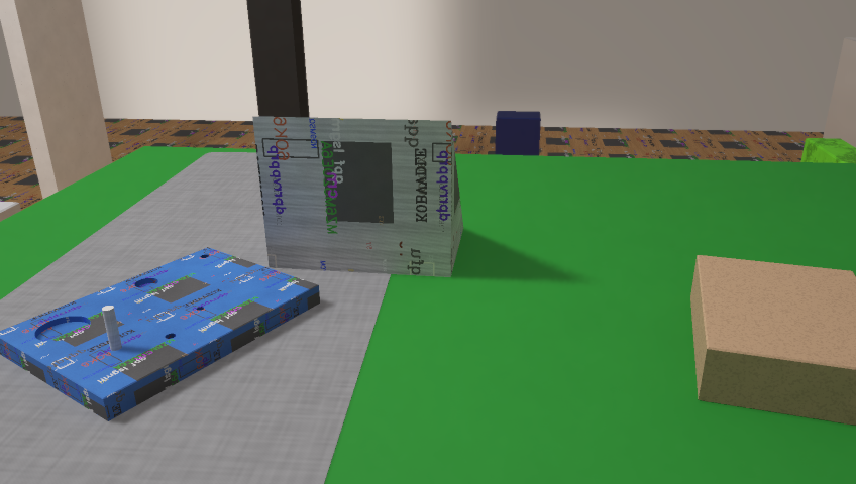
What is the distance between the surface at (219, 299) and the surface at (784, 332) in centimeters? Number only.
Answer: 32
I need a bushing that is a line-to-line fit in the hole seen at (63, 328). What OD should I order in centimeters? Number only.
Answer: 3
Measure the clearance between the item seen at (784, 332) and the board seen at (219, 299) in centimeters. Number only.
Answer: 23
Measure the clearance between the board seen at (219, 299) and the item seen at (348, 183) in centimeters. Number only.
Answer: 2
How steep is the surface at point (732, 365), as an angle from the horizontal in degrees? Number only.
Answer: 90
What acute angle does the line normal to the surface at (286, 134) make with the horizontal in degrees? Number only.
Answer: 0
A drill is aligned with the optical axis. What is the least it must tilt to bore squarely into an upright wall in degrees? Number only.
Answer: 23
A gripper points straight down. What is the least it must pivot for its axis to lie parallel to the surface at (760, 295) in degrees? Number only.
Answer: 90
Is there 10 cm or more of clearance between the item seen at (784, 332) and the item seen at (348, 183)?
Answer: Yes.
